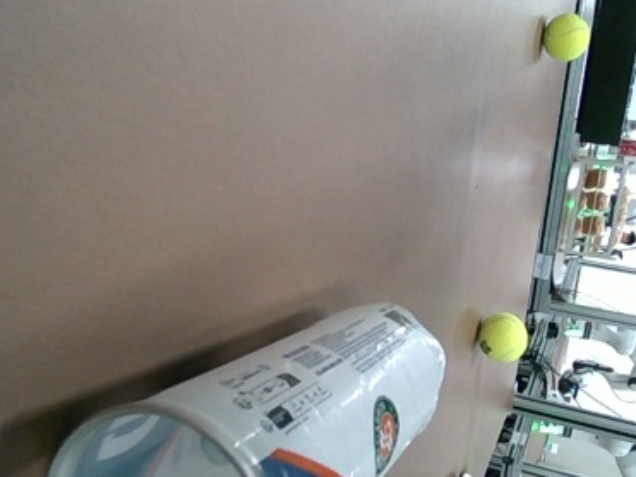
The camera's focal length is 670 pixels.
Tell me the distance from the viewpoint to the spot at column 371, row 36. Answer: Its depth is about 365 millimeters.
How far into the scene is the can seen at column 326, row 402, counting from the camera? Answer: It's 223 millimeters away.
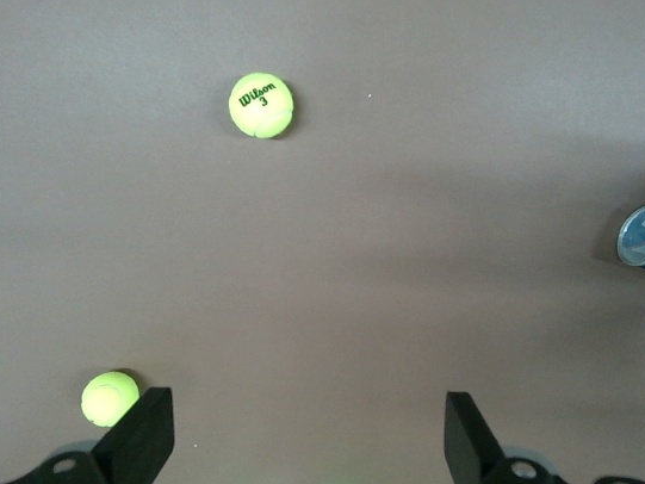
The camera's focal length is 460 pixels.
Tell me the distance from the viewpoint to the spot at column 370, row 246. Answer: Its depth is about 578 millimeters.
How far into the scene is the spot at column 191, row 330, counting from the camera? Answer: It's 609 millimeters away.
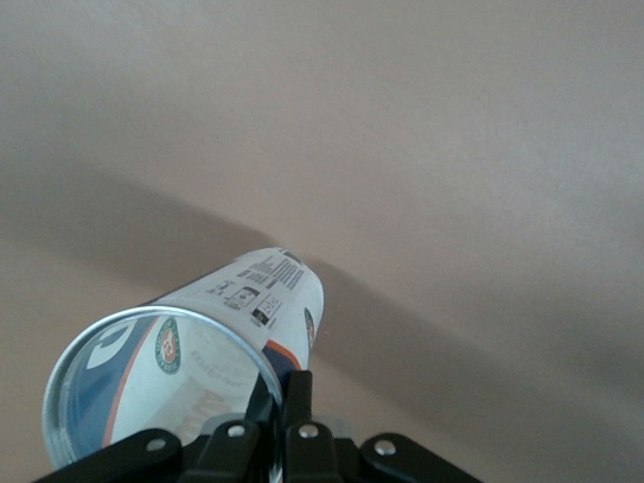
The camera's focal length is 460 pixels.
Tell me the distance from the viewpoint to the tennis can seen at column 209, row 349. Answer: Its depth is about 214 millimeters.
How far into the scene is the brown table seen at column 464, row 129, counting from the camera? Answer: It's 347 millimeters away.
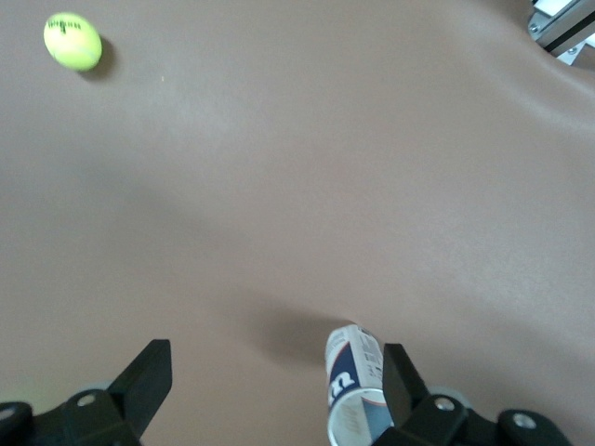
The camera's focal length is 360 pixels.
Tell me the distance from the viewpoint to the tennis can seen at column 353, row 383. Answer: Its depth is about 360 millimeters.
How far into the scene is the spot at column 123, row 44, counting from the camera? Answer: It's 528 millimeters away.
